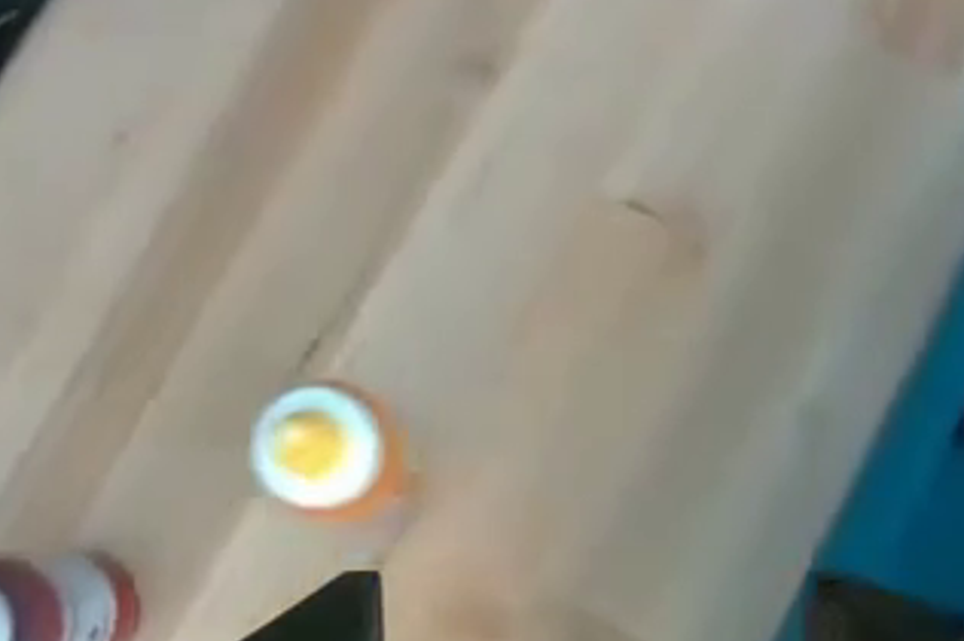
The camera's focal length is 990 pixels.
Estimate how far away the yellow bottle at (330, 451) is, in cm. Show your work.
Physical span ~ 2.9 cm
Opposite edges: (330, 386), (330, 517)
Apparent span = 517 - 386 = 131 px
Depth = focal length * physical span / apparent span = 990 * 2.9 / 131 = 21.9 cm
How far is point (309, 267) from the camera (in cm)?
31.8
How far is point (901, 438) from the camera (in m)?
0.297
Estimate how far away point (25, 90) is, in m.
0.319
